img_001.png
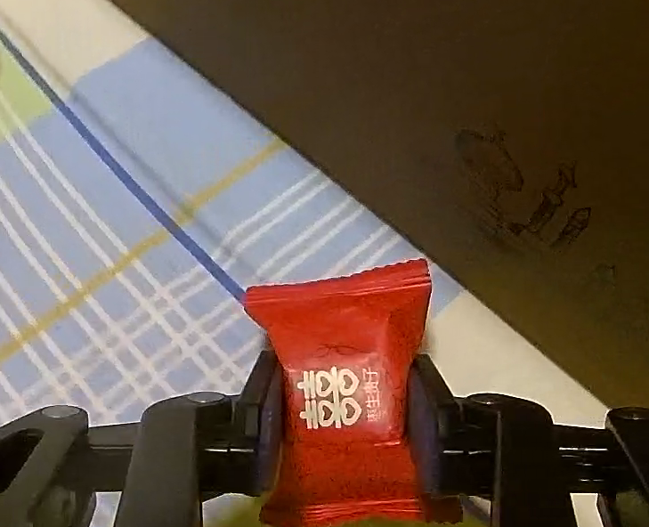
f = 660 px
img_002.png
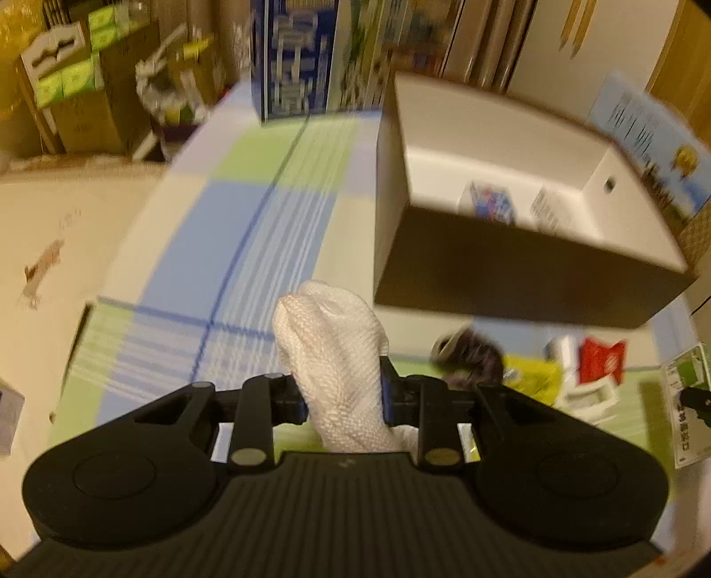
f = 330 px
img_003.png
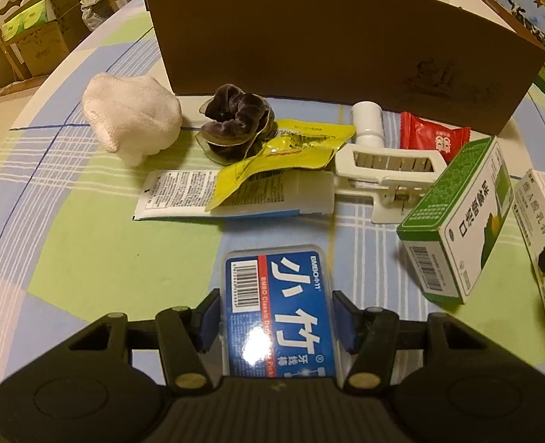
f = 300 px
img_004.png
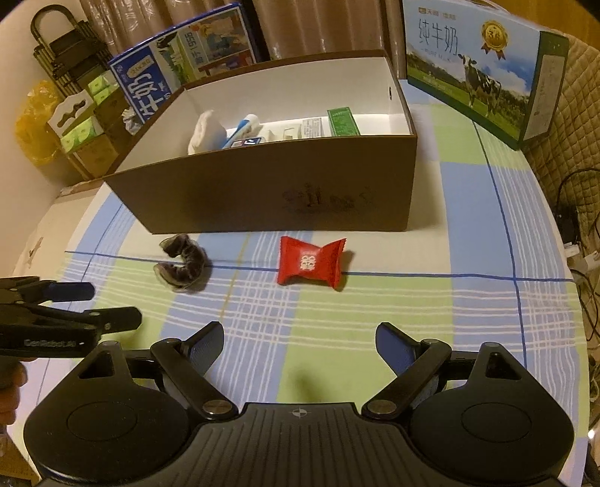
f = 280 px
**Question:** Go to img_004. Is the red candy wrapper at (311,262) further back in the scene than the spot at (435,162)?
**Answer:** No.

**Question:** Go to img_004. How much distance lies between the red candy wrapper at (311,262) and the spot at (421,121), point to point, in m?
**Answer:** About 0.313 m, straight-line.

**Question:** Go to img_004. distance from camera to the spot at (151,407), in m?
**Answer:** It's roughly 0.052 m from the lens.

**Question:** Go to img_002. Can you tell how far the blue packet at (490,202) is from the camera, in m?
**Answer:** I'd estimate 0.323 m.

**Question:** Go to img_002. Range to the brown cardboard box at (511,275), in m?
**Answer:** About 0.222 m.

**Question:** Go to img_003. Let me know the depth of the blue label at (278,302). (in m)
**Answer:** The blue label at (278,302) sits about 0.131 m away.

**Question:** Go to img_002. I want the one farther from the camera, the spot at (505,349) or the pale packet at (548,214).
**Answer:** The pale packet at (548,214) is the farther one.

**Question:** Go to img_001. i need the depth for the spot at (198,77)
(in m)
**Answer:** Roughly 0.223 m.

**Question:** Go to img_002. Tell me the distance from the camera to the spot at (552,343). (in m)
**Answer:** 0.257 m from the camera.

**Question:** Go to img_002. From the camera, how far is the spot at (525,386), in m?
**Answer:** Approximately 0.229 m.

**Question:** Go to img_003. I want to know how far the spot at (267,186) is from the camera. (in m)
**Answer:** About 0.180 m.

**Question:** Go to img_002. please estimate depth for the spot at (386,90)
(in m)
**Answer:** Depth: 0.303 m.

